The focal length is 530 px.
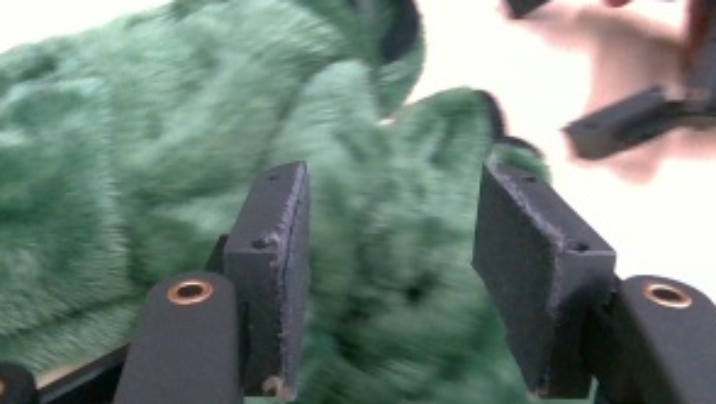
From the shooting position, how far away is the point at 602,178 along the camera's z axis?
220mm

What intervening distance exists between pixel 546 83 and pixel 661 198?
0.236 ft

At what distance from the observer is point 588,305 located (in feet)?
0.235

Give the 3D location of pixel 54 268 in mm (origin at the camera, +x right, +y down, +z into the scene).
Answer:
(-60, 13, 105)

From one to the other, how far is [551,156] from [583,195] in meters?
0.021

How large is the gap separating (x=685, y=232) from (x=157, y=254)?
199 mm

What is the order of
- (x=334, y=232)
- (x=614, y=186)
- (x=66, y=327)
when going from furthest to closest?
(x=614, y=186) > (x=334, y=232) > (x=66, y=327)

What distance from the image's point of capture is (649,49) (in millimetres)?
278

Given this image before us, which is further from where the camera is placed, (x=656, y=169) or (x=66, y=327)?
(x=656, y=169)

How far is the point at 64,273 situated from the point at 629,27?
0.296 meters

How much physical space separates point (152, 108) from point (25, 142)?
0.098ft

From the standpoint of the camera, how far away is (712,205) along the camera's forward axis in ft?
0.727

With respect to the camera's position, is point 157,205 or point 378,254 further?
point 378,254

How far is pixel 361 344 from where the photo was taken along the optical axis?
0.440ft

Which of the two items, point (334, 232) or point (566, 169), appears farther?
point (566, 169)

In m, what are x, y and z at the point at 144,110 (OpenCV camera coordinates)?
(-0.054, -0.023, 0.132)

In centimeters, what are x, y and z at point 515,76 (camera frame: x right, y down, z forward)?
(7.4, -6.0, 24.9)

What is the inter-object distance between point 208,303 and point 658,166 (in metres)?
0.224

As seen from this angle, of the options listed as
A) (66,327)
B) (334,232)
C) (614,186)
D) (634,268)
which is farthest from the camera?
(614,186)

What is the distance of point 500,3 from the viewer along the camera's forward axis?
280 mm

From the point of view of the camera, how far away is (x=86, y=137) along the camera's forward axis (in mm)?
117

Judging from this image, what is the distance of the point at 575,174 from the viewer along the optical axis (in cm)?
22.0

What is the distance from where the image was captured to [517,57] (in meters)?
0.257
